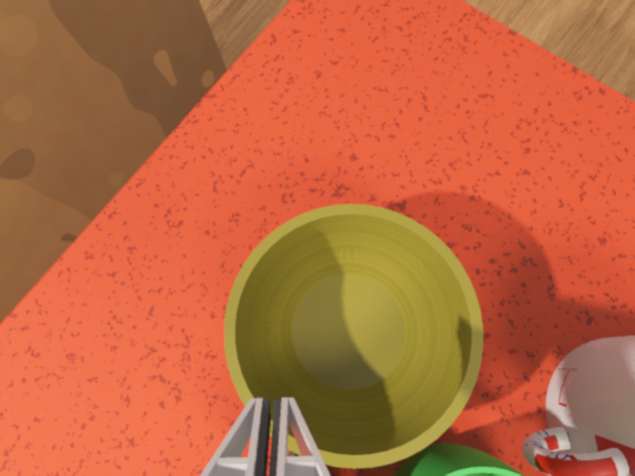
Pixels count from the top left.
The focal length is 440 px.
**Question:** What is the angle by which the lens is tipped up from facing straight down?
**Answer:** 13°

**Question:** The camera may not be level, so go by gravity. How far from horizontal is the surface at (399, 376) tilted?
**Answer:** 48°

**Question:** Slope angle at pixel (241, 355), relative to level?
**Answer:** 87°

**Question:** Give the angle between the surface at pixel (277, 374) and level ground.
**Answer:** 61°

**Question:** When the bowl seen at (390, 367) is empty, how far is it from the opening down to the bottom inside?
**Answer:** 5.5 centimetres

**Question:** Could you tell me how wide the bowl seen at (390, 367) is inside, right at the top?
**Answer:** 10.4 centimetres

